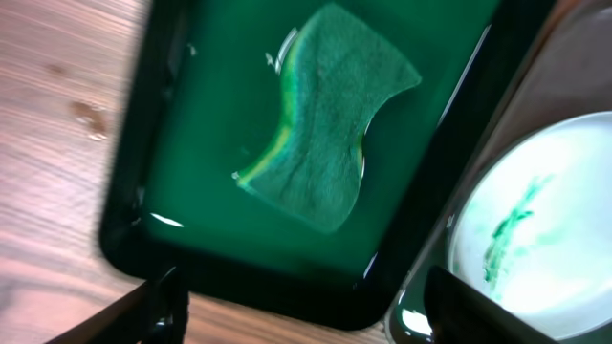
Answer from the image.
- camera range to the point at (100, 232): 17.2 cm
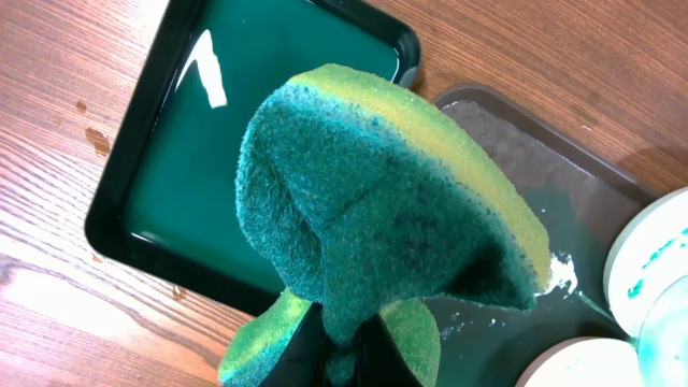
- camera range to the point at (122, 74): 29.4 cm
